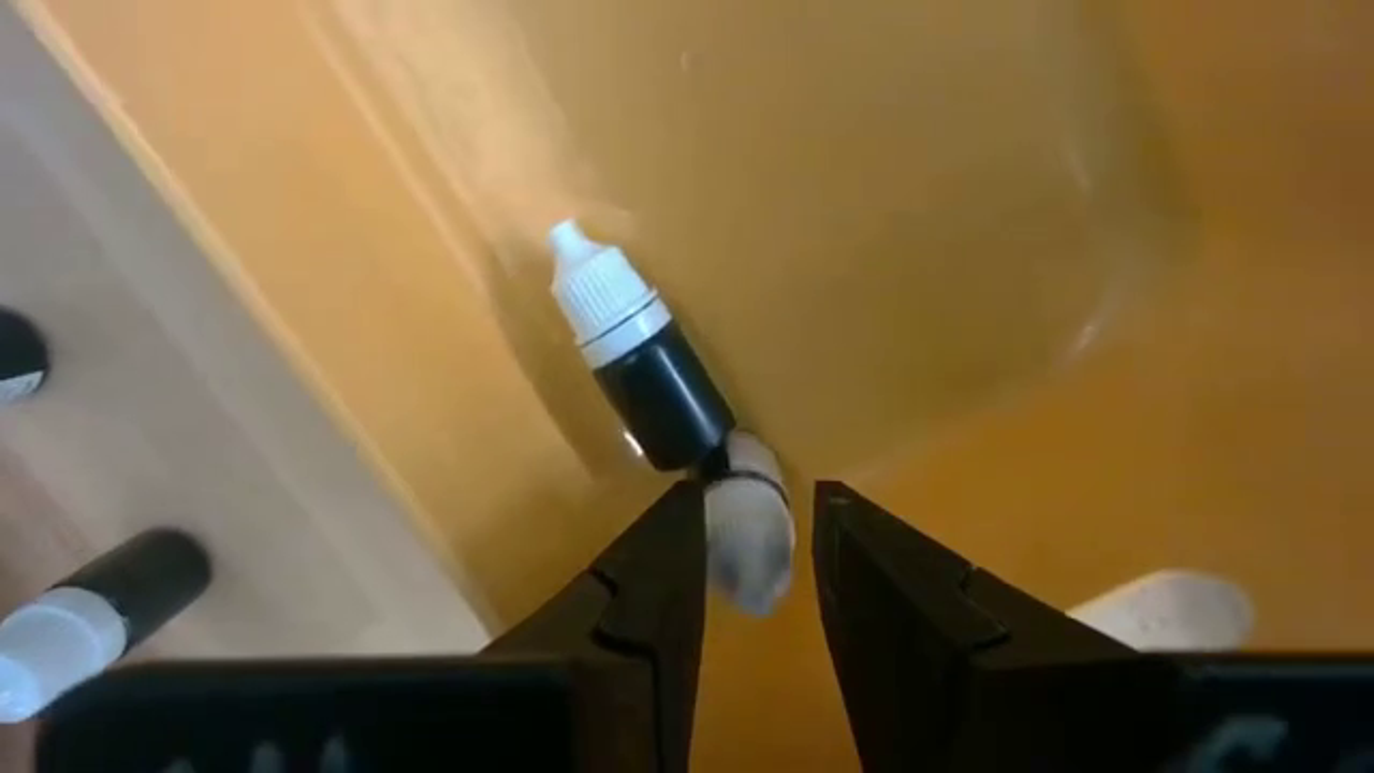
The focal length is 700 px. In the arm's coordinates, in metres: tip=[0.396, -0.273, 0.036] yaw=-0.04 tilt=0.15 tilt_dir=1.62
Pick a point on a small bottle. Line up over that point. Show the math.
Small bottle: at (636, 368)
Where the gripper would land: (759, 484)
Offset right in the image ~ -0.022 m
Offset up in the image ~ 0.019 m
Image right, in the arm's axes = (cos(yaw), sin(yaw)) = (cos(-0.04), sin(-0.04)) = (0.999, -0.040)
Image up, in the arm's axes = (-sin(yaw), cos(yaw)) = (0.040, 0.999)
Move = offset right * image right + offset up * image up = -0.022 * (0.999, -0.040) + 0.019 * (0.040, 0.999) = (-0.021, 0.020) m
Goal = tip + move = (0.396, -0.273) + (-0.021, 0.020) = (0.375, -0.253) m
Distance to move = sqrt((-0.021)**2 + 0.020**2) = 0.029 m
Lined up before moving (within 0.02 m)? 0.029 >= 0.02, so no
